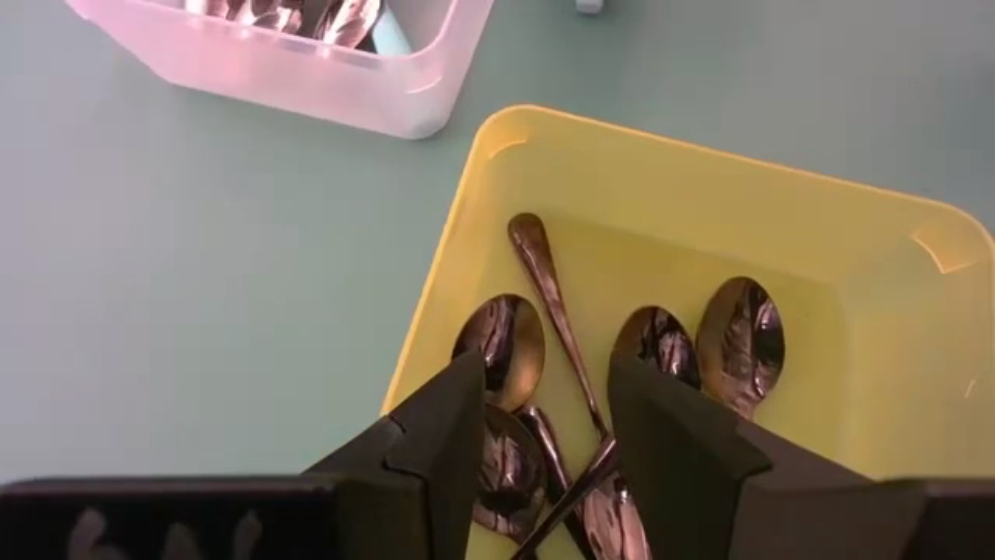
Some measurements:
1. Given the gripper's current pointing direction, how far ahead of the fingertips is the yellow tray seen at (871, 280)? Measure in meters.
0.109 meters in the pointing direction.
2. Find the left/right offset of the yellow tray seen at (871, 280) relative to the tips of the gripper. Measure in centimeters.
Something like 15.0 centimeters to the right.
